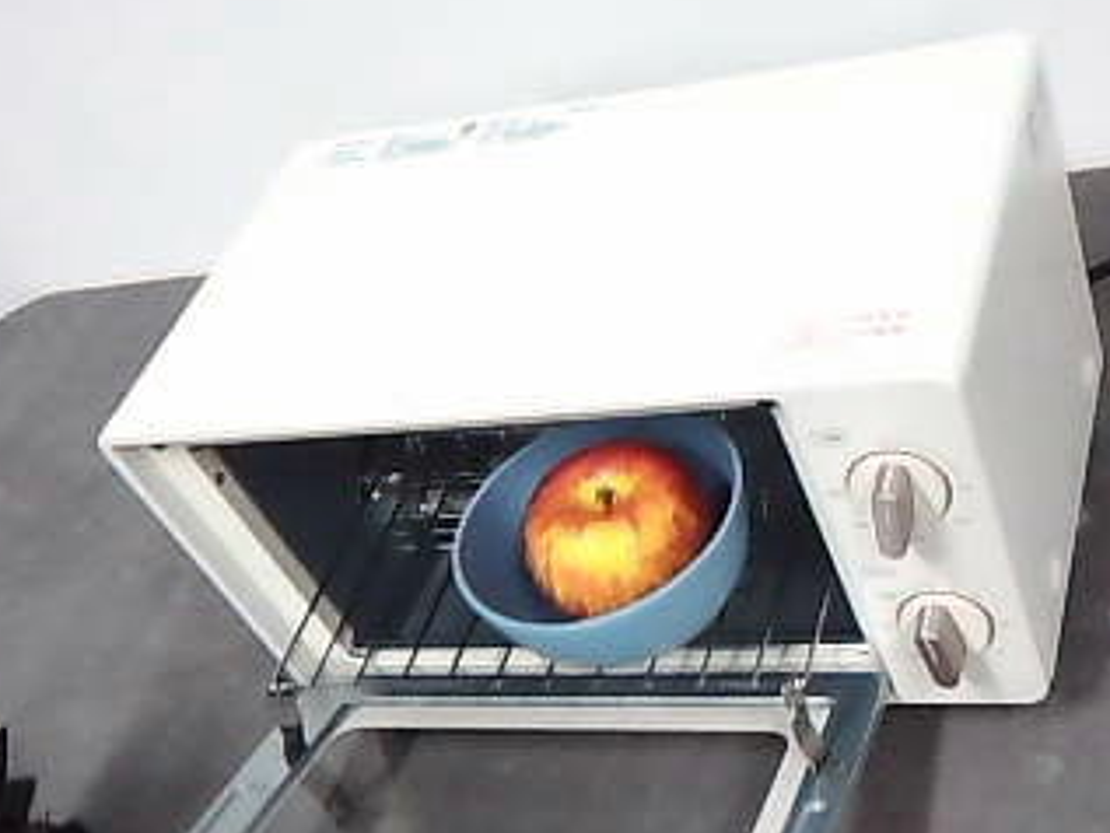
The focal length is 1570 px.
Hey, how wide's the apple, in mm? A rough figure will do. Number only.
77
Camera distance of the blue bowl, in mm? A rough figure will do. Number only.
621
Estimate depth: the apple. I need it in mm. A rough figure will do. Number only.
587
